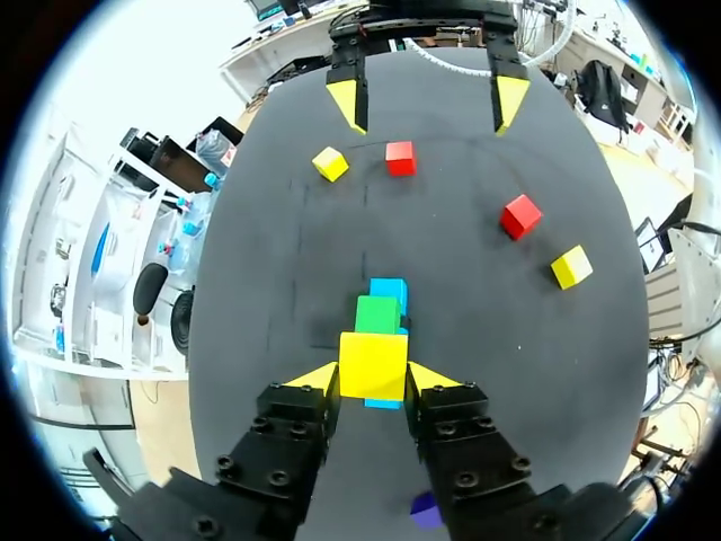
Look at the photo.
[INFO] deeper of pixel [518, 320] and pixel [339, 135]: pixel [339, 135]
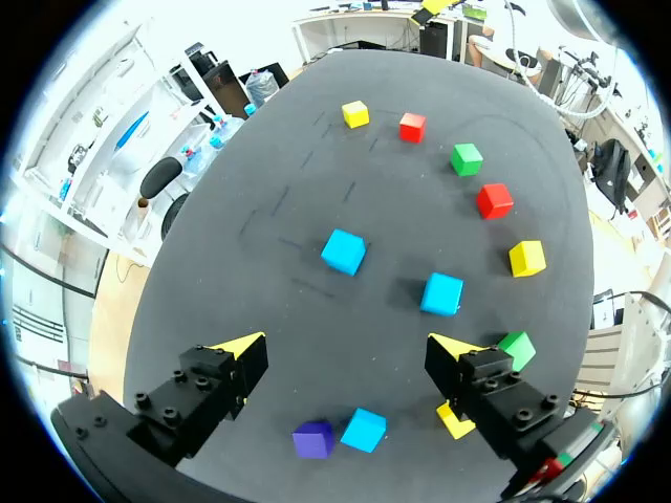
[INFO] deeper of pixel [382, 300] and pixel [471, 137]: pixel [471, 137]
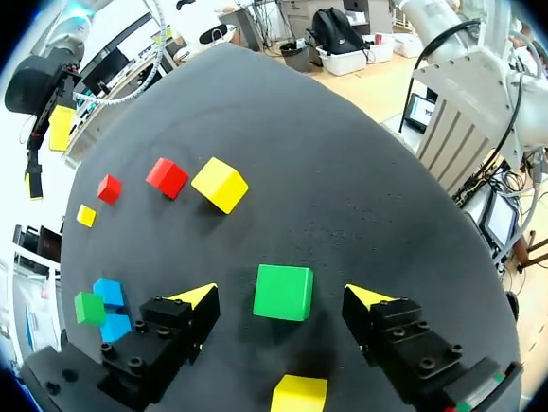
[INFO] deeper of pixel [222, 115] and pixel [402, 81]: pixel [402, 81]
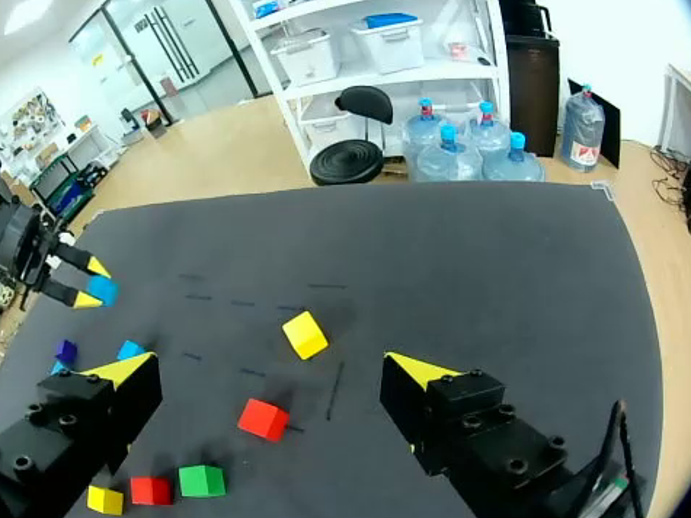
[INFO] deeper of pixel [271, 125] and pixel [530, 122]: pixel [271, 125]
